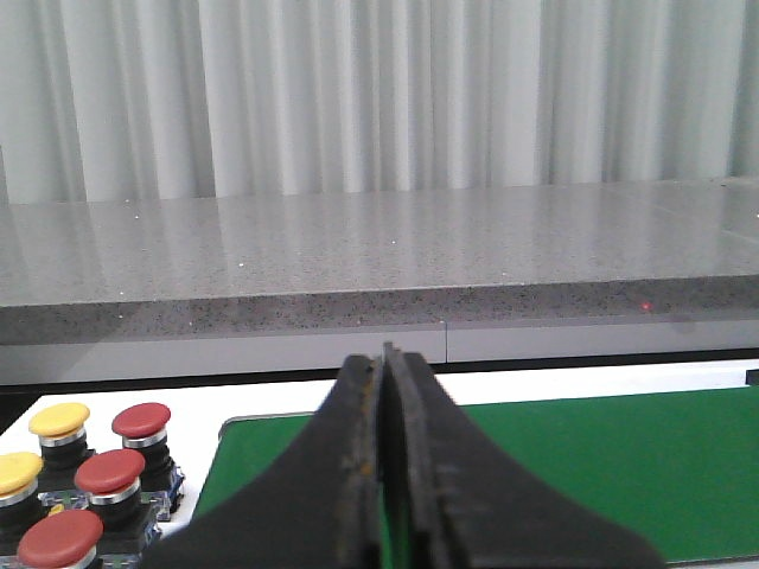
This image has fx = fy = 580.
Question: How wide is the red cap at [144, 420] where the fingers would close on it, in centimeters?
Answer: 3.6

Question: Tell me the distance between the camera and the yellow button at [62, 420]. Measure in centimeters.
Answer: 40.3

